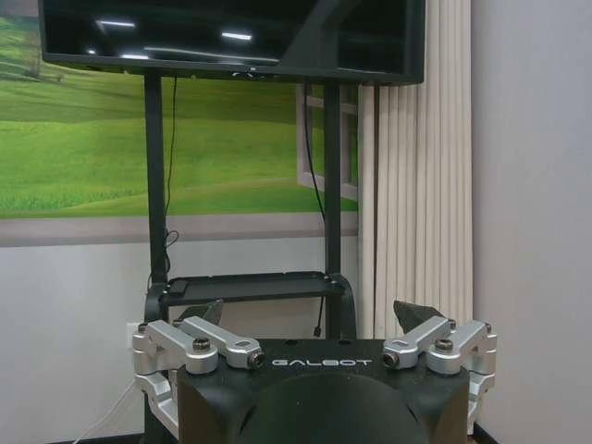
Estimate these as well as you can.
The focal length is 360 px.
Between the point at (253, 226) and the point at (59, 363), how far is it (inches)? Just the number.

28.9

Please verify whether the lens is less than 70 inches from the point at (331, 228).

yes

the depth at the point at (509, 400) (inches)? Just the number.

41.6

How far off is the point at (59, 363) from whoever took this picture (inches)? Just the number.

43.7

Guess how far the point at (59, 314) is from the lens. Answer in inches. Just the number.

43.3

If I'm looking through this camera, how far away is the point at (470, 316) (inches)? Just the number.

44.0

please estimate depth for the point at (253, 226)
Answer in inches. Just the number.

46.2

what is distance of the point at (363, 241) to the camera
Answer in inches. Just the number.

43.8

